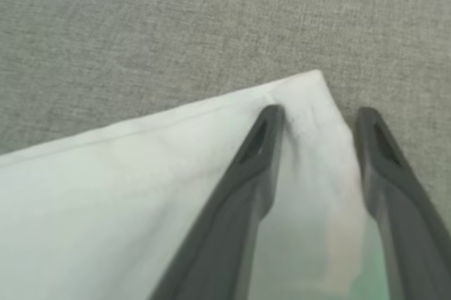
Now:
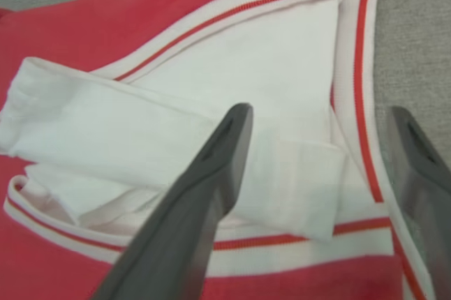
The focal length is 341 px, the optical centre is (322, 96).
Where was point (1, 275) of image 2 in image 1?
out of view
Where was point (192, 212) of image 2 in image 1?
on the gripper
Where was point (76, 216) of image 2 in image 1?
out of view
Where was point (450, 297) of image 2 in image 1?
on the gripper
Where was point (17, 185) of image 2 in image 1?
out of view
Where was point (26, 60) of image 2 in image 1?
out of view
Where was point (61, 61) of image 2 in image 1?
out of view
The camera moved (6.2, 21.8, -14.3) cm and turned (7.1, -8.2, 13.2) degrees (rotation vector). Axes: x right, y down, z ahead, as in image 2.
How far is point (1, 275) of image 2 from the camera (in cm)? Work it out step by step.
Same point in image 1: out of view, so can't triangulate
Depth ~ 13.5 cm
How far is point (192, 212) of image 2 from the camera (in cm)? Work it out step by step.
Same point in image 1: it moves with the camera, so can't triangulate
Depth ~ 7.1 cm
